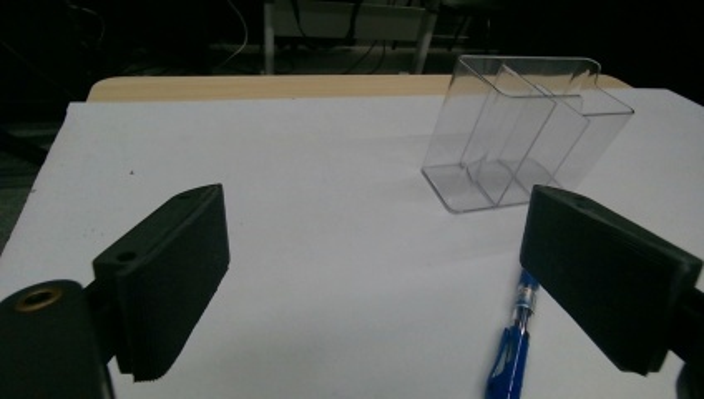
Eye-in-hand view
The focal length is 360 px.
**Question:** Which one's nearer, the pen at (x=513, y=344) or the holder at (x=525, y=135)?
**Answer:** pen

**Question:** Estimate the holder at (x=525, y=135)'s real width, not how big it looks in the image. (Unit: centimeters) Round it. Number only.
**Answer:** 14

